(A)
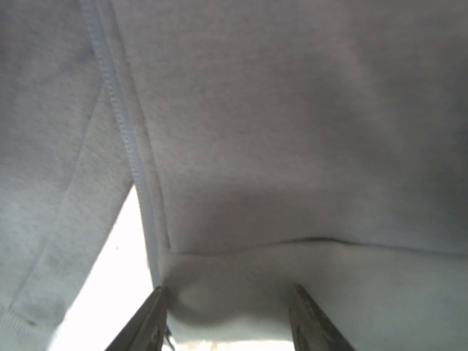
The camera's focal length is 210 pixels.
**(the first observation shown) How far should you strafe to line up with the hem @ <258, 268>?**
Right 1.3 cm.

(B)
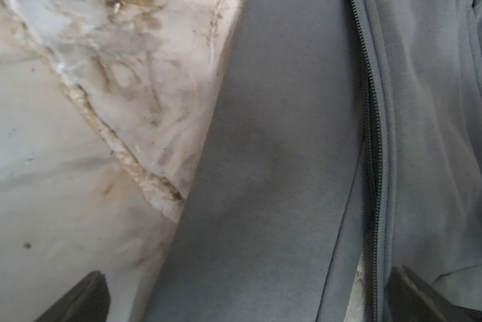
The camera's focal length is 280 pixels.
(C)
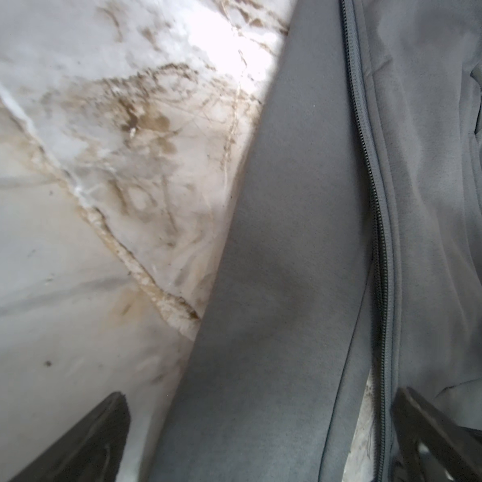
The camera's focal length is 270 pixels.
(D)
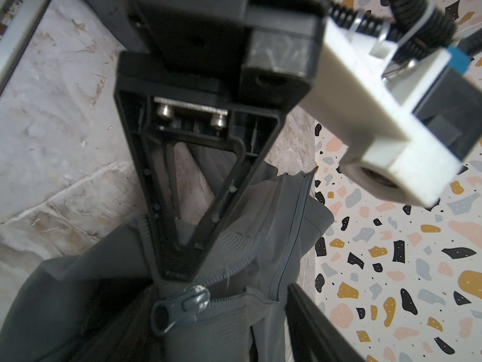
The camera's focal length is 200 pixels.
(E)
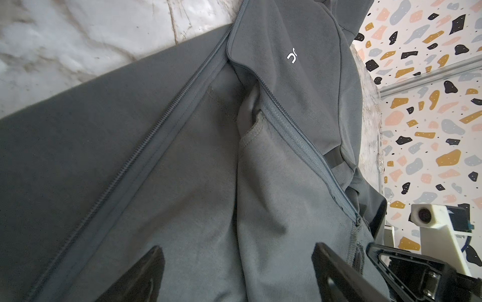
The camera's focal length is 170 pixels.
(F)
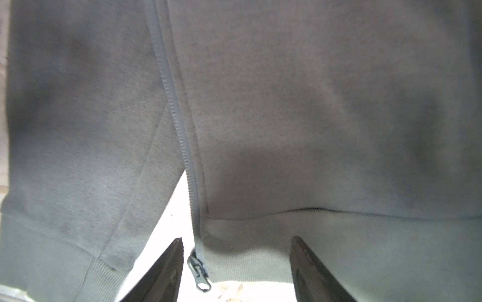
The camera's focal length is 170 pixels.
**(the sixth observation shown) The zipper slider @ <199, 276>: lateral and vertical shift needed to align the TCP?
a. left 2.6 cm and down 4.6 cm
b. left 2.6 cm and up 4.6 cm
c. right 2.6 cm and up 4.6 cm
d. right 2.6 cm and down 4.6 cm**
a.

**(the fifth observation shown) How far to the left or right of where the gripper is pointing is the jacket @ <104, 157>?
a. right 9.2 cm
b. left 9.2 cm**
b.

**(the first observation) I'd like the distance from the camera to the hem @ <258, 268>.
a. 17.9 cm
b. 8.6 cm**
b.

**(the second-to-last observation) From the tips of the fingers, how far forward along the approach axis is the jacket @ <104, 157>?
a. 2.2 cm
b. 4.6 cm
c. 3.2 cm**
b.

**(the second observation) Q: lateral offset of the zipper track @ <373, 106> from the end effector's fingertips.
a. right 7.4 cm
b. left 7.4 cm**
a.

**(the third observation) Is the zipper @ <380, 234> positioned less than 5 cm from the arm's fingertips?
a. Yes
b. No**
b.

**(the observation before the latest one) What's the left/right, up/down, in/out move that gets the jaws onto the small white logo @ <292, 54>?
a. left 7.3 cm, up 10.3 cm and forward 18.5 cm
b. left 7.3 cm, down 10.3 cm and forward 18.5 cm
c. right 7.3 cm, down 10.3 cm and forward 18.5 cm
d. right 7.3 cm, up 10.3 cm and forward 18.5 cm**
d.

